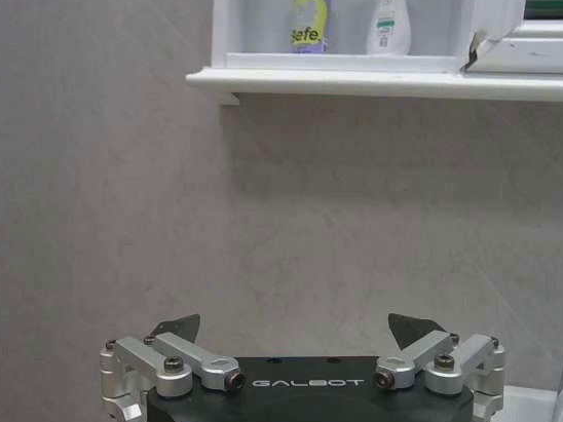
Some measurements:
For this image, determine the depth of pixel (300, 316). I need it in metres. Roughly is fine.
0.56 m or so.

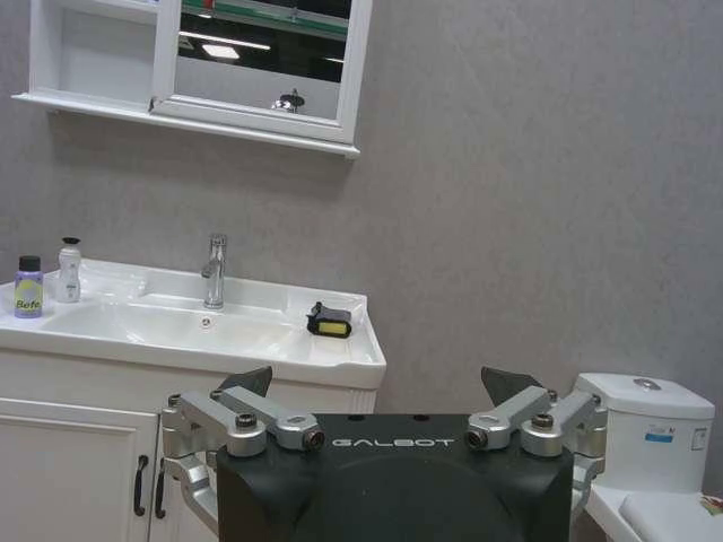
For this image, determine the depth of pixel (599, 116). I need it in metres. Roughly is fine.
1.16 m or so.

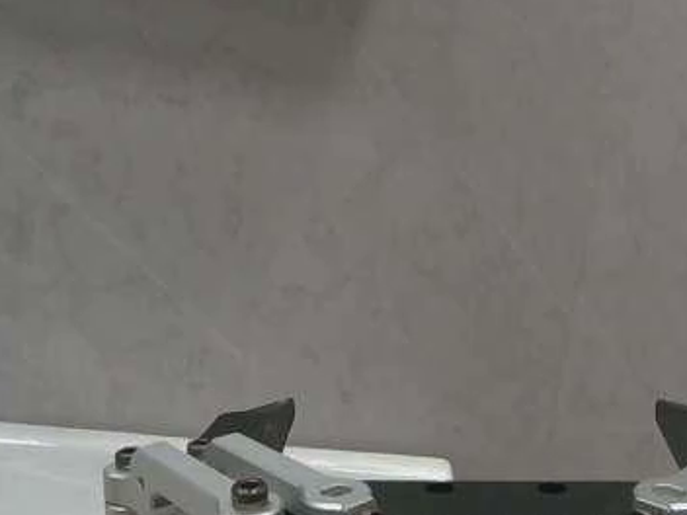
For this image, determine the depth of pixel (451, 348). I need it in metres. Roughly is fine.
0.53 m or so.

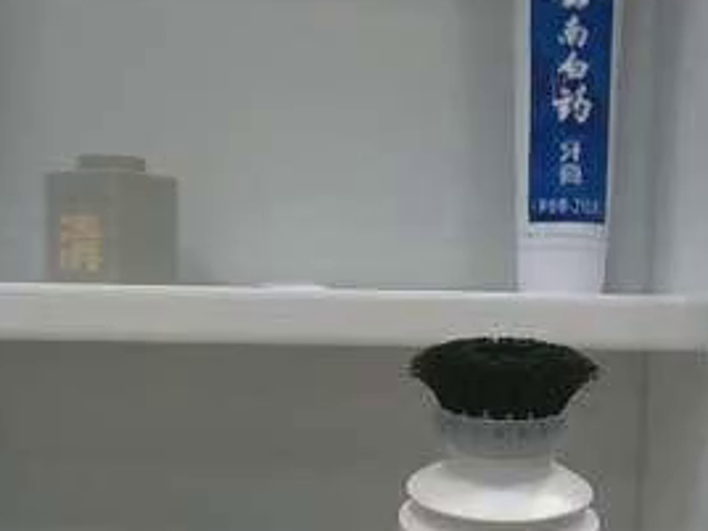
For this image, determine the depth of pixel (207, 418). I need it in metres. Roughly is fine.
0.39 m or so.

